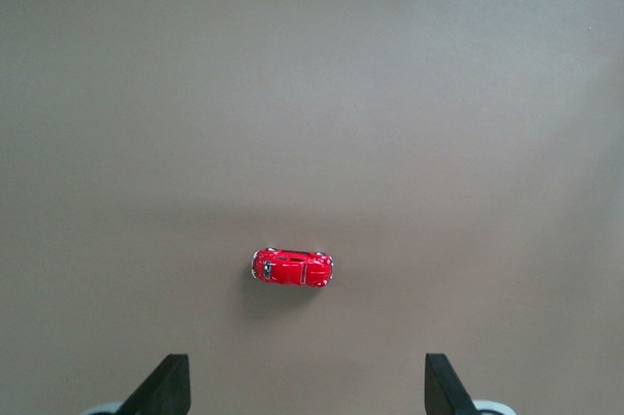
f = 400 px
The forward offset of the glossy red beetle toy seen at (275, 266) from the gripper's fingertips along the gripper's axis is 368 millimeters.
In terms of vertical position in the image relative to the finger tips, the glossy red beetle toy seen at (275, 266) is further up.
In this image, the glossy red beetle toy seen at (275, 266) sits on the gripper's left.
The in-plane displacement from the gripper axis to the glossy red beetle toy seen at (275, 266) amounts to 67 millimeters left and 43 millimeters down.
